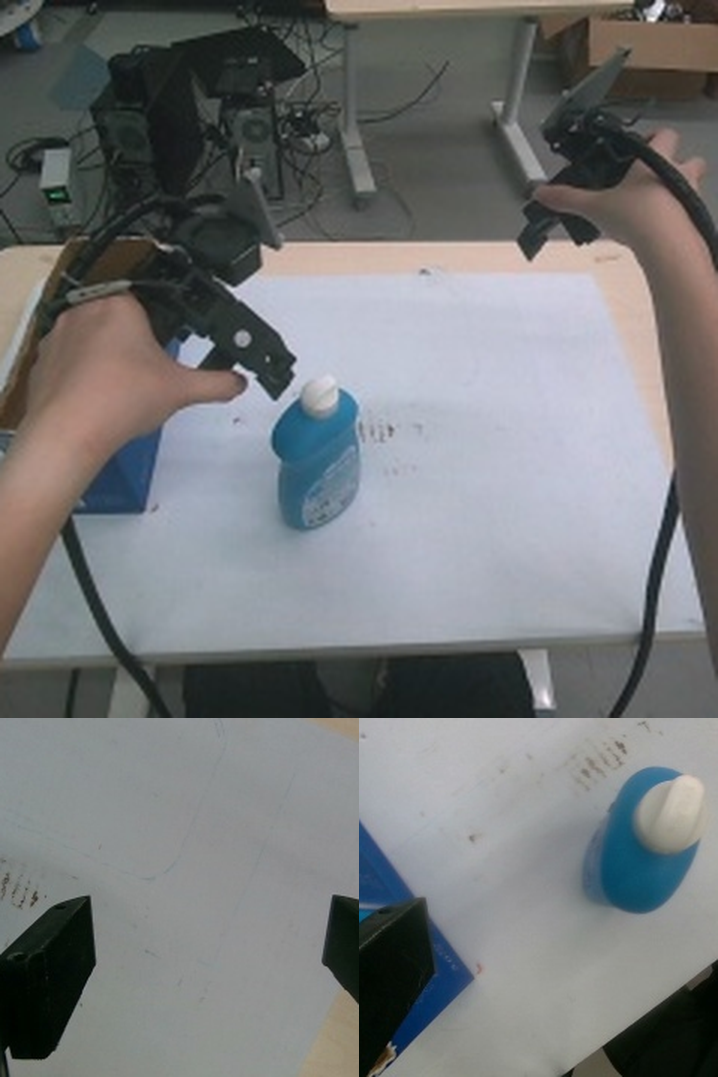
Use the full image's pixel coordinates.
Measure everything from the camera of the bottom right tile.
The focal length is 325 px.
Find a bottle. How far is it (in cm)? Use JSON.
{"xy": [647, 842], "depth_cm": 15.6}
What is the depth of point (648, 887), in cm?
17.9
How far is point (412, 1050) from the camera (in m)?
0.344
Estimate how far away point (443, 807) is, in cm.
33.7
